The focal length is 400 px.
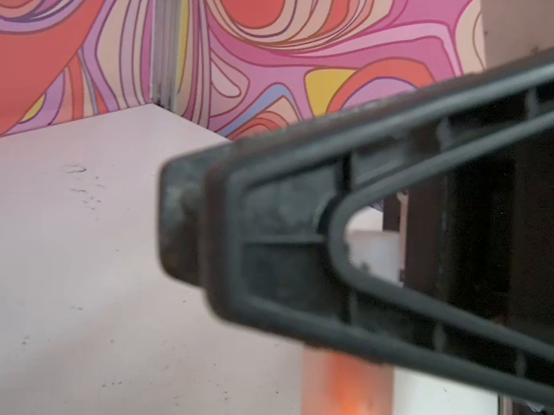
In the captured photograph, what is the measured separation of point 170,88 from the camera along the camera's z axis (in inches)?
35.29

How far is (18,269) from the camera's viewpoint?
1.393 feet

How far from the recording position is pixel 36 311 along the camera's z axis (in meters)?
0.385

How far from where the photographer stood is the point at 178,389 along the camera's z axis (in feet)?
1.110

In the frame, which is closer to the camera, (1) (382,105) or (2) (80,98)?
(1) (382,105)

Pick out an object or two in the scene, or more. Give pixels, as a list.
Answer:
- cap [347, 411]

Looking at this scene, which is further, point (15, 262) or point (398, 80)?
point (398, 80)

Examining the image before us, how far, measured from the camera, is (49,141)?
0.643 meters

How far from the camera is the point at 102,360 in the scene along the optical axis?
1.155ft

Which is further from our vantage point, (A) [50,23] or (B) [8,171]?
(A) [50,23]

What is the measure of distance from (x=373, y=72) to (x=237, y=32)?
0.271 m

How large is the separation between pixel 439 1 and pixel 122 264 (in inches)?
21.87

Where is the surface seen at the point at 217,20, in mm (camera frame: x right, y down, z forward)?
(-101, -321, 806)

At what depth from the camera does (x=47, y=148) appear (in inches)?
24.74

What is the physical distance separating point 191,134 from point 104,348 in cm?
48.0

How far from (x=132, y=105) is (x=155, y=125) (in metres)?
0.117

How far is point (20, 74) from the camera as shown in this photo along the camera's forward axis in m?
0.658

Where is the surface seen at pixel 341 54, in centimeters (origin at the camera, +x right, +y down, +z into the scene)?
(11.5, -24.2, 70.4)
